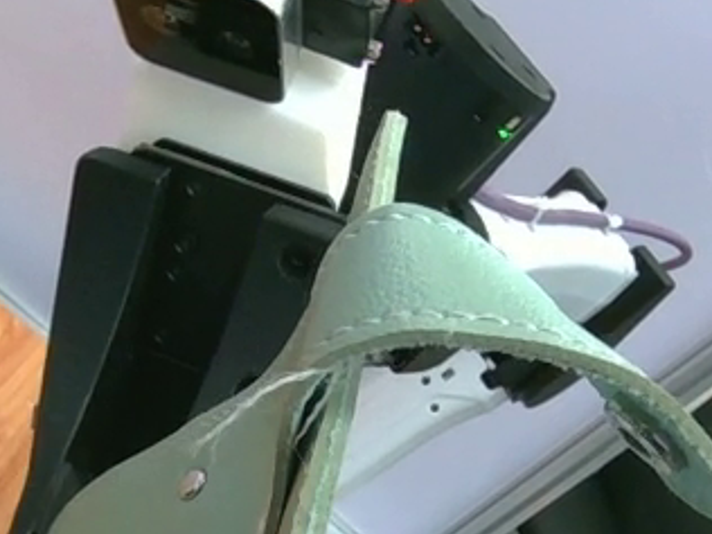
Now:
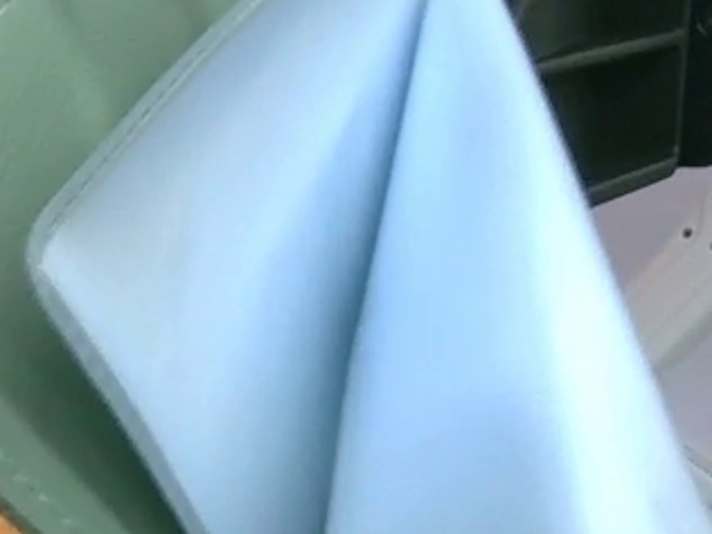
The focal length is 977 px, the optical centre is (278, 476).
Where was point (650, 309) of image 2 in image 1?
[354, 425]
